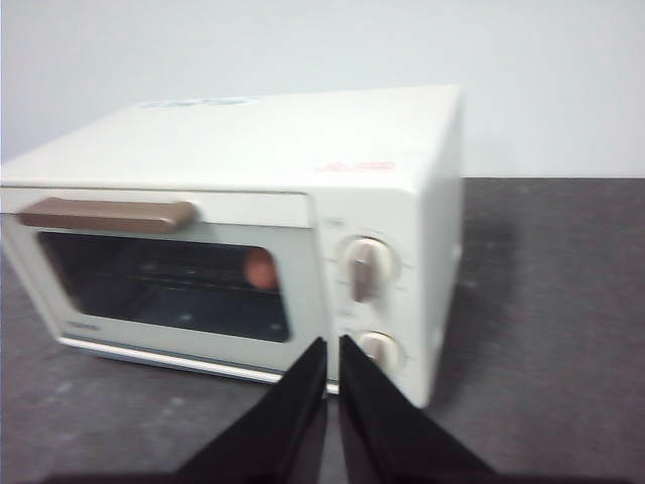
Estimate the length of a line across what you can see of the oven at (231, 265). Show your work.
Physical size ~ 26.0 cm
Endpoints: (231, 99), (231, 376)
Size in the image = 376 - 99 = 277 px
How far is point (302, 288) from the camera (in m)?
0.305
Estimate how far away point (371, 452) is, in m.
0.075
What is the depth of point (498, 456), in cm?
31.7
